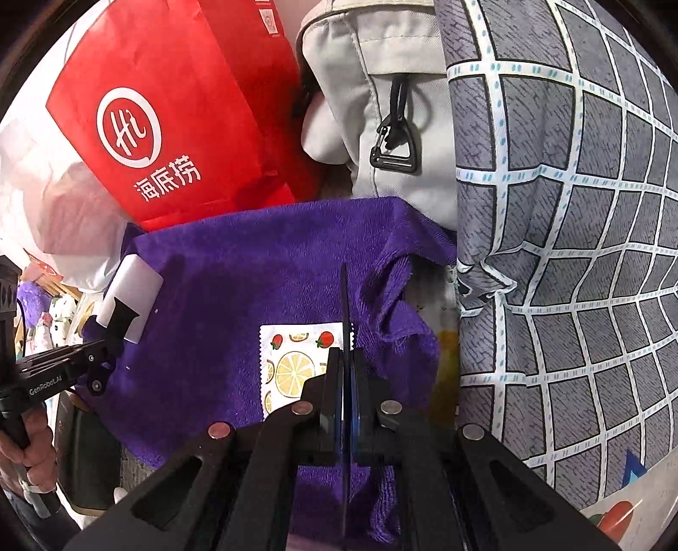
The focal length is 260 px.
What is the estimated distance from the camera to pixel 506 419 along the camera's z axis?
86mm

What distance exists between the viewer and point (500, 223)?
0.309 feet

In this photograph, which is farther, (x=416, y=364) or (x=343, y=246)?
(x=343, y=246)

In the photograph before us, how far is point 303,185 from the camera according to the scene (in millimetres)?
218

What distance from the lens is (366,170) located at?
171 millimetres

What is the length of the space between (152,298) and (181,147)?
15.9 centimetres

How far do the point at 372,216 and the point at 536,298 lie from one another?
0.12 meters

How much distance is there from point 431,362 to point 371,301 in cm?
4.7

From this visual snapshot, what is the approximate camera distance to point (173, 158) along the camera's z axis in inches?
6.72

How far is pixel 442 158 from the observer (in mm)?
137

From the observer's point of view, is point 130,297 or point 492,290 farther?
point 130,297

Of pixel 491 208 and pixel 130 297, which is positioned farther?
pixel 130 297

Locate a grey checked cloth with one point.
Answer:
[576,254]

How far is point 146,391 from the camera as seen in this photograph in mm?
175

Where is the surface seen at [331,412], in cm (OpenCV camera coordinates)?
(-0.2, 4.2, 7.3)

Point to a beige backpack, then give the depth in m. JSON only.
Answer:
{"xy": [396, 104], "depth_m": 0.127}

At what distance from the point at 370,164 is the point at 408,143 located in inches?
1.29

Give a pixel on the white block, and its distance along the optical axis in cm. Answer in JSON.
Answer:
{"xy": [134, 288], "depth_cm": 20.8}

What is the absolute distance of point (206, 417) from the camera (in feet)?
0.50

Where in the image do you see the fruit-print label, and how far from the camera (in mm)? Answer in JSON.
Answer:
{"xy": [293, 365], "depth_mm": 152}

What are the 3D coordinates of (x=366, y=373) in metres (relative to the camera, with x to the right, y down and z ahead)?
(0.010, 0.037, 0.094)

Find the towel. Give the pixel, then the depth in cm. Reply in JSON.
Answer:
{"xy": [263, 275], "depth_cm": 20.4}
